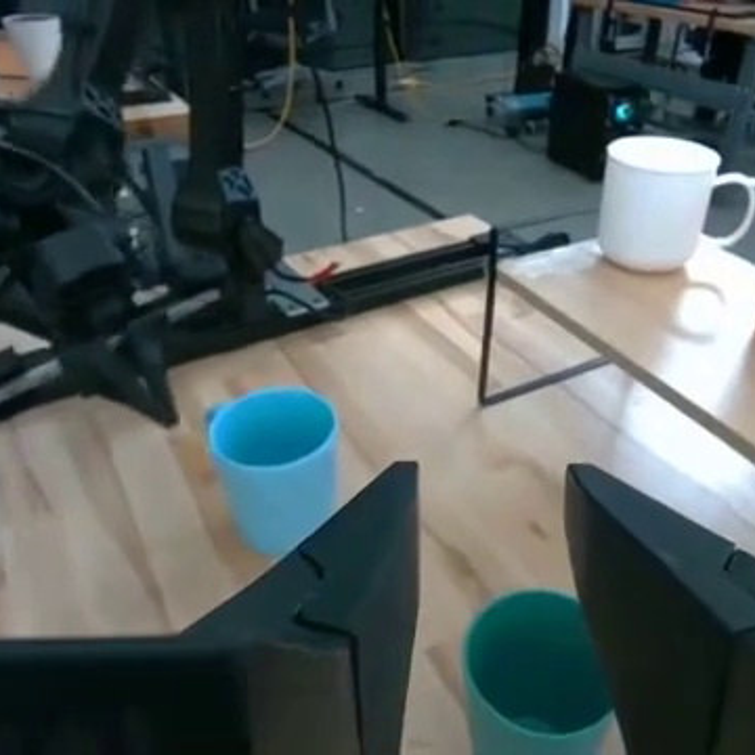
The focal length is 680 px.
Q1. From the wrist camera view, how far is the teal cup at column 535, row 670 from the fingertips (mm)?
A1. 294 mm

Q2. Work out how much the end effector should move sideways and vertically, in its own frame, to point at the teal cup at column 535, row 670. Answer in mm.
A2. 38 mm right; 220 mm down

